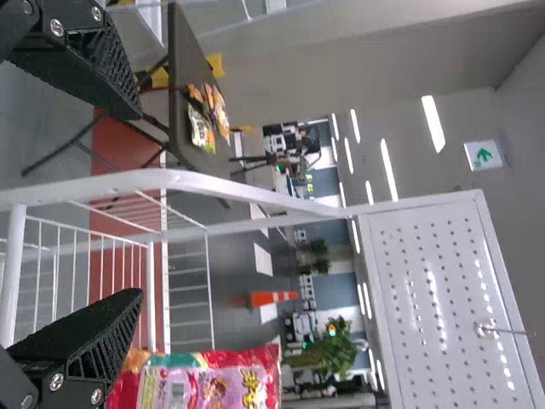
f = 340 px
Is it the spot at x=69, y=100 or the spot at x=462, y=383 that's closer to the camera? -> spot at x=462, y=383
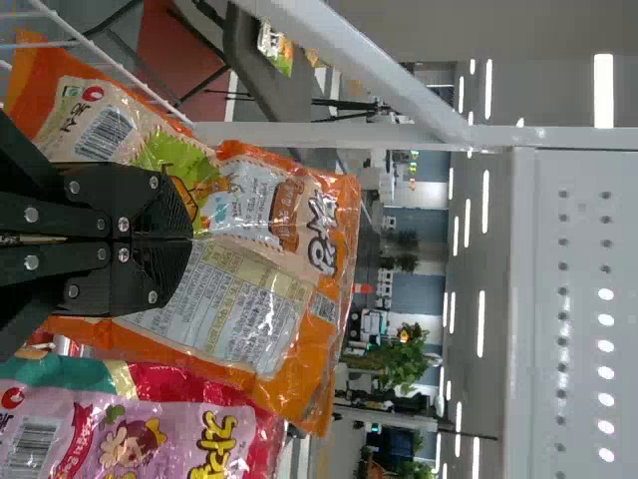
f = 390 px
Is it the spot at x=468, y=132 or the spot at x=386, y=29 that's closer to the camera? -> spot at x=468, y=132
